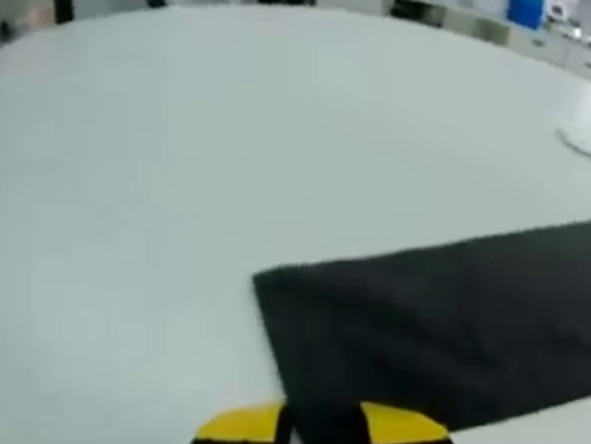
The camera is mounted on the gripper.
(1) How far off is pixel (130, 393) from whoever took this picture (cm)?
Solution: 13.2
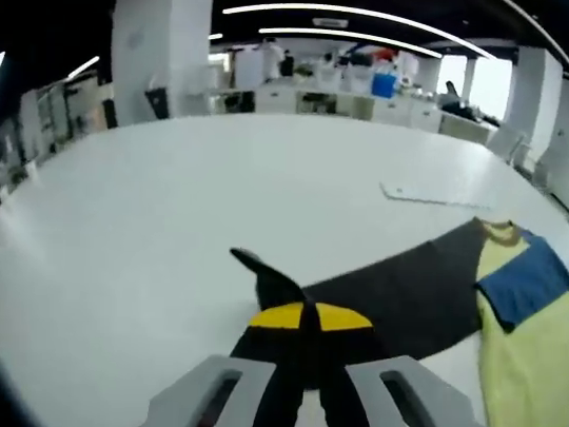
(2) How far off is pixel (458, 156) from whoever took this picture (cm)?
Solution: 58.1
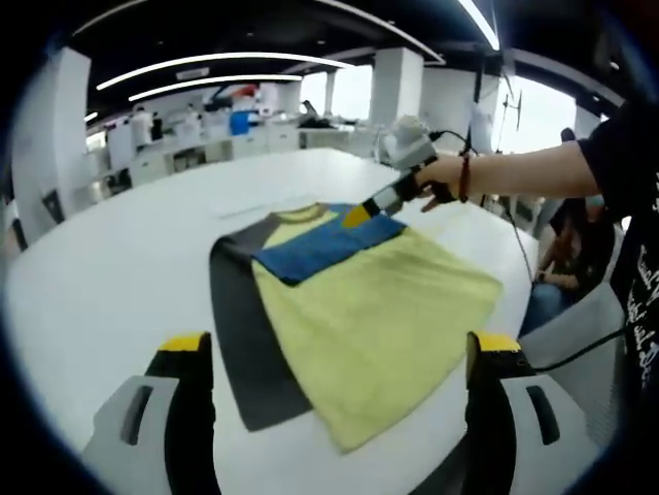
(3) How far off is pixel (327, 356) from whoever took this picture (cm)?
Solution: 21.8
